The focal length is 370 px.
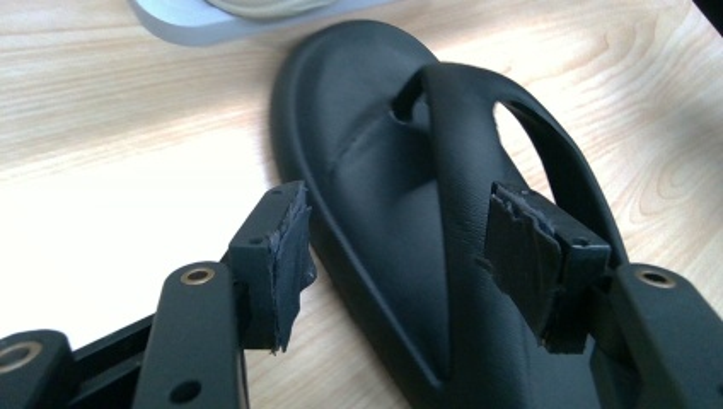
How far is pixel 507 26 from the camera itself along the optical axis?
271 mm

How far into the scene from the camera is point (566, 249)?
0.072 metres

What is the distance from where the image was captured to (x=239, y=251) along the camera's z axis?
72 mm

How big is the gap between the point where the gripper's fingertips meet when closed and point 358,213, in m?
0.044

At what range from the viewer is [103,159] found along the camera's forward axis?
0.145 m

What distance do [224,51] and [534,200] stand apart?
16.0 centimetres

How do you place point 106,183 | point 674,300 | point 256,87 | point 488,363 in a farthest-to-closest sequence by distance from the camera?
point 256,87
point 106,183
point 488,363
point 674,300

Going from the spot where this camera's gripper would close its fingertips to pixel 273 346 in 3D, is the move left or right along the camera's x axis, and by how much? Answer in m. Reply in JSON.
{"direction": "left", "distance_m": 0.028}

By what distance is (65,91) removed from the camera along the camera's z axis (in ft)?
0.490

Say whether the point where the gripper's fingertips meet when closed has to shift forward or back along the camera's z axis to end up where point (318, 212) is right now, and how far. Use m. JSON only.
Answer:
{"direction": "forward", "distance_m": 0.035}

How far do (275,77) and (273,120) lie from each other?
0.120 ft

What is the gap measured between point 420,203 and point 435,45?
0.122 metres

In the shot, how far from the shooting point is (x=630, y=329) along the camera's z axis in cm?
6.0

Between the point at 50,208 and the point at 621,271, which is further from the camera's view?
the point at 50,208

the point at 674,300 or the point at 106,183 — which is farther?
the point at 106,183

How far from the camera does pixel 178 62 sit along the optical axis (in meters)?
0.171

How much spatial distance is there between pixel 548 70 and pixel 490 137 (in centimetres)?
17.5

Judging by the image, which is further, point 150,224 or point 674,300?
point 150,224

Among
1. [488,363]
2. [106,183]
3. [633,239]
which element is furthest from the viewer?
[633,239]

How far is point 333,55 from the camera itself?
7.05 inches

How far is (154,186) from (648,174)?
0.316 metres

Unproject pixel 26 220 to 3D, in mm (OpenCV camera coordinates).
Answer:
(-118, 6, 129)

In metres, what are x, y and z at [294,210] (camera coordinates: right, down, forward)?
(-0.017, 0.001, 0.093)

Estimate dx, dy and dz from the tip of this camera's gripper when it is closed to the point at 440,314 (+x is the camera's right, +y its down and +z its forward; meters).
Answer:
(0.020, 0.040, 0.030)

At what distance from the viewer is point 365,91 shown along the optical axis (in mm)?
181

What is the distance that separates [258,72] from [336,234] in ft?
0.318

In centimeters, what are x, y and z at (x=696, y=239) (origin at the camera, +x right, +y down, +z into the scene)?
(23.7, 2.5, 26.0)
